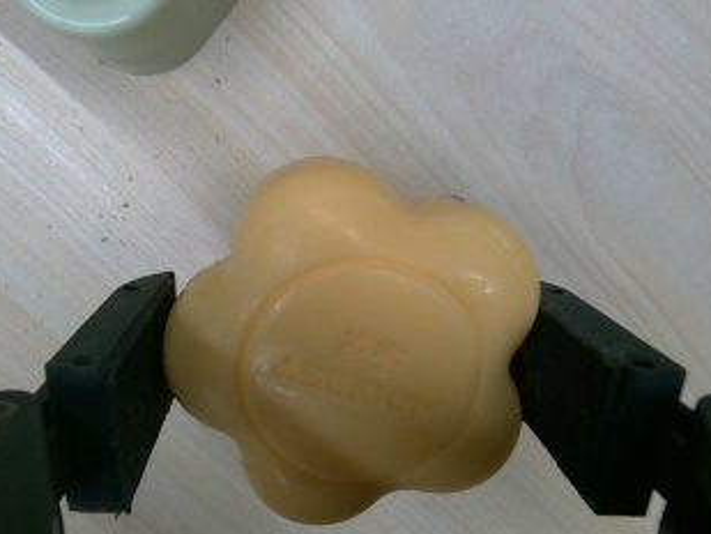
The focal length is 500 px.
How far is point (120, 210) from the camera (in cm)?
14.3
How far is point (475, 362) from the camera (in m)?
0.074
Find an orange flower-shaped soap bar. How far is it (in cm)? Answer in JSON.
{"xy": [355, 346], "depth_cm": 7.3}
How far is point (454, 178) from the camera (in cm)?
13.8
